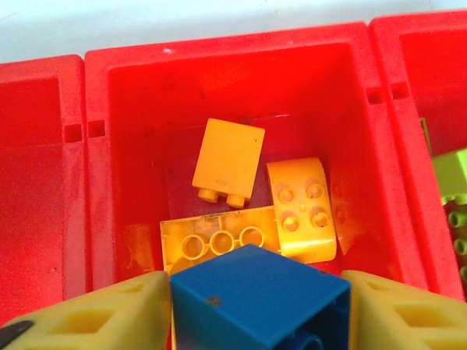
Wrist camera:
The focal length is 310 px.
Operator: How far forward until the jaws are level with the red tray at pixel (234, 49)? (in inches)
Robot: 2.7 inches
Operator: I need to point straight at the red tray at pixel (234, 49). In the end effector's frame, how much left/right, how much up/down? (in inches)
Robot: 0.3 inches to the left, 2.5 inches up
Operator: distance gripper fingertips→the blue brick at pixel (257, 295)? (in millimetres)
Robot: 22 millimetres
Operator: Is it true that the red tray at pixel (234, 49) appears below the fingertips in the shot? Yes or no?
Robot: no
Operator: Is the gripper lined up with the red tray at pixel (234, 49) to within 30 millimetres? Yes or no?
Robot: no
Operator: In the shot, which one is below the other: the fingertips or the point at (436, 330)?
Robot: the point at (436, 330)
